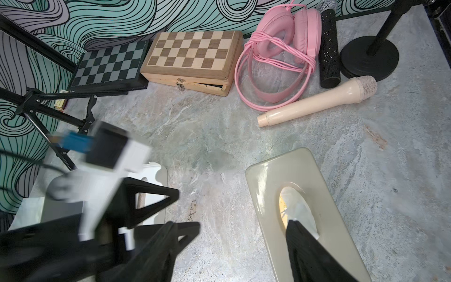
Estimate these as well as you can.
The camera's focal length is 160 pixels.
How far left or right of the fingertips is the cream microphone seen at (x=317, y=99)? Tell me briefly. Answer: 18.1 centimetres right, approximately.
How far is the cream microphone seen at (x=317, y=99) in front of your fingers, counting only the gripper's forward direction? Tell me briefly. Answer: Estimated 27.0 centimetres.
